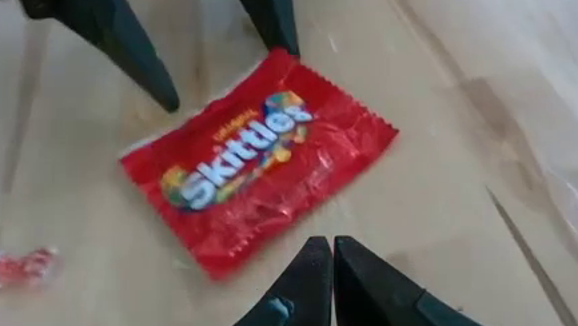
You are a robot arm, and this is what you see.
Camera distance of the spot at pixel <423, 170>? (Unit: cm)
15.1 centimeters
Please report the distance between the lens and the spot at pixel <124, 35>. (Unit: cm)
16.1 centimeters
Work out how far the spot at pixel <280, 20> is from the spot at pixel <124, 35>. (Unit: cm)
6.4 centimeters
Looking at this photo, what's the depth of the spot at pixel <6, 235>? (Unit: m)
0.163 meters
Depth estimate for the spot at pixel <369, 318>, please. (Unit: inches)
2.9 inches
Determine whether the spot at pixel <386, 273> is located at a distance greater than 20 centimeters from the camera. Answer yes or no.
no
